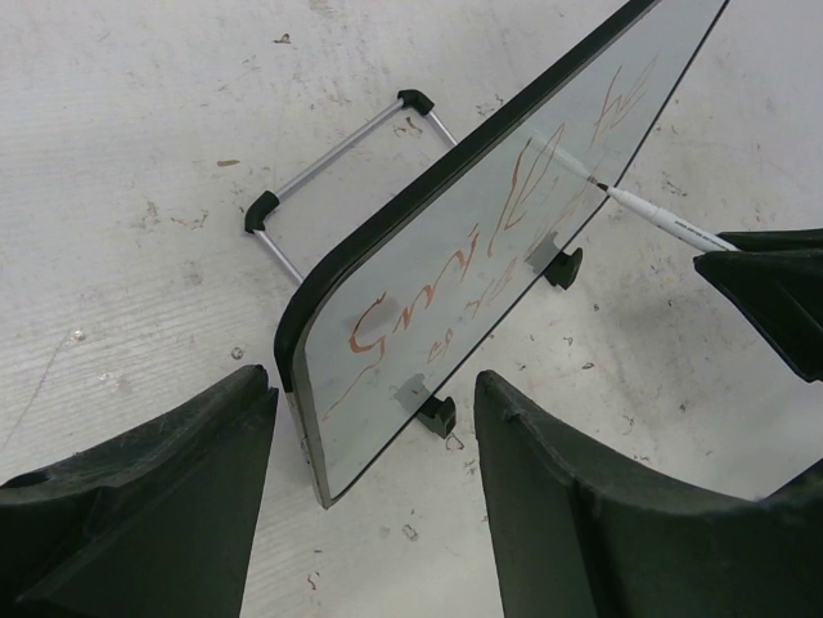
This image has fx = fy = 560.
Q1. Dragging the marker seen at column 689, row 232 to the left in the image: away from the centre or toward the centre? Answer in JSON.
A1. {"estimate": "toward the centre"}

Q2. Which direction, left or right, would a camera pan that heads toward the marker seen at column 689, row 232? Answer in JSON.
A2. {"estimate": "right"}

